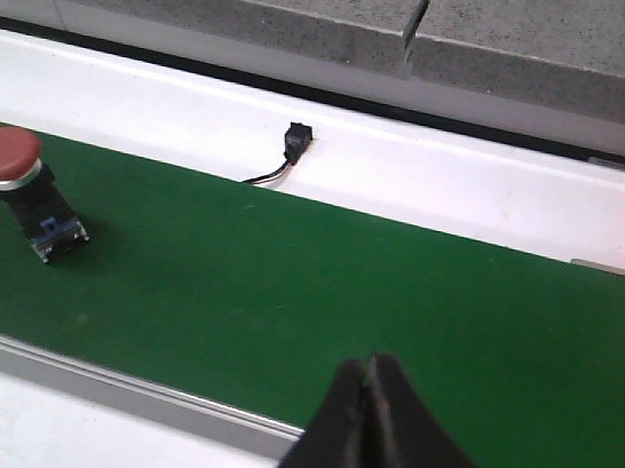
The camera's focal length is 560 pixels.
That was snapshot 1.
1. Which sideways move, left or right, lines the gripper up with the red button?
left
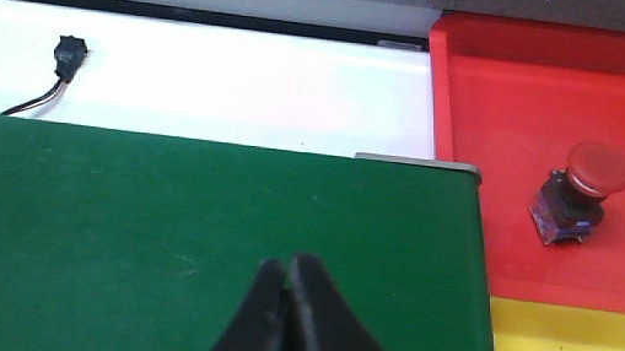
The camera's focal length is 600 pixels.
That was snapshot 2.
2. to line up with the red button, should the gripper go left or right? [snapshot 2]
right
